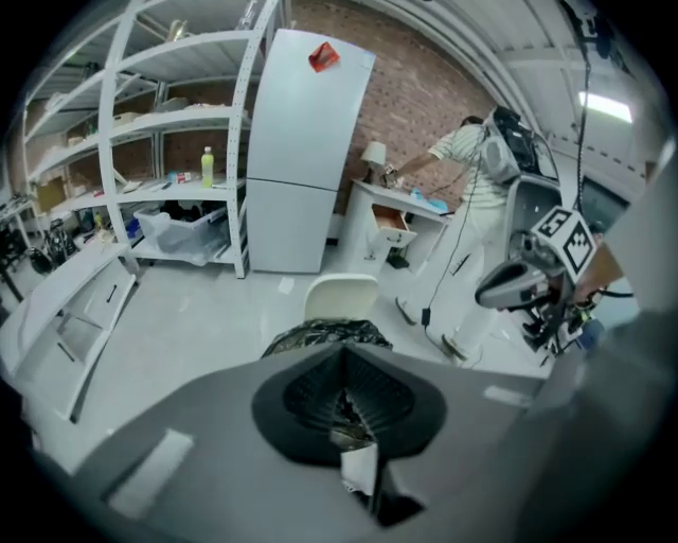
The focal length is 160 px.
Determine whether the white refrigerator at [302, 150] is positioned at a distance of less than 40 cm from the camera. No
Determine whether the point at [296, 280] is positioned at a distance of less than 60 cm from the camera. No
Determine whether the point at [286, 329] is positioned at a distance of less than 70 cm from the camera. No
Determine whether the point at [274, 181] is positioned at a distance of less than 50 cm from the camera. No
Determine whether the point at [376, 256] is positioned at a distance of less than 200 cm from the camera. Yes
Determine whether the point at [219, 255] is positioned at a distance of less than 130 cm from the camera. Yes
